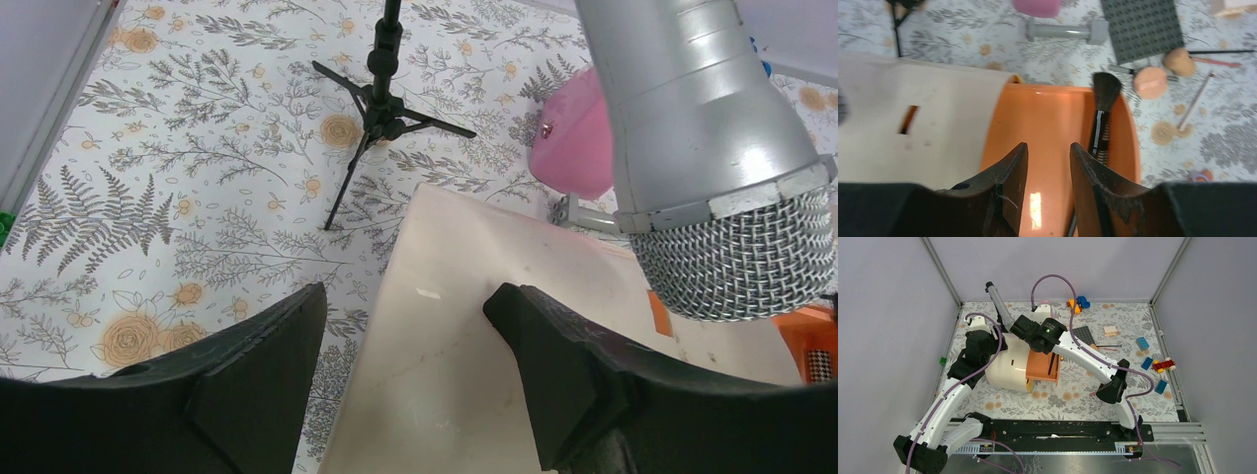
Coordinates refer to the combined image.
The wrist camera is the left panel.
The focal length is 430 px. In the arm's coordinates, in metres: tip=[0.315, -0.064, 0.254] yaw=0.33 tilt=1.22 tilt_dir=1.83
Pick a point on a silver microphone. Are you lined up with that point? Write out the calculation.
Silver microphone: pixel (712, 147)
Where the gripper would land if it went straight down: (414, 295)
Error right in the picture ≈ 0.057 m
Error up in the picture ≈ 0.021 m
Picture right, in the arm's axes = (cos(yaw), sin(yaw)) = (cos(0.33), sin(0.33)) = (0.946, 0.324)
Picture up, in the arm's axes = (-sin(yaw), cos(yaw)) = (-0.324, 0.946)
Move = error right * picture right + error up * picture up = 0.057 * (0.946, 0.324) + 0.021 * (-0.324, 0.946) = (0.047, 0.038) m
Target = tip + move = (0.315, -0.064) + (0.047, 0.038) = (0.362, -0.026) m
Length of the move = sqrt(0.047^2 + 0.038^2) = 0.060 m
Lined up (within 0.02 m)? 0.060 >= 0.02, so no
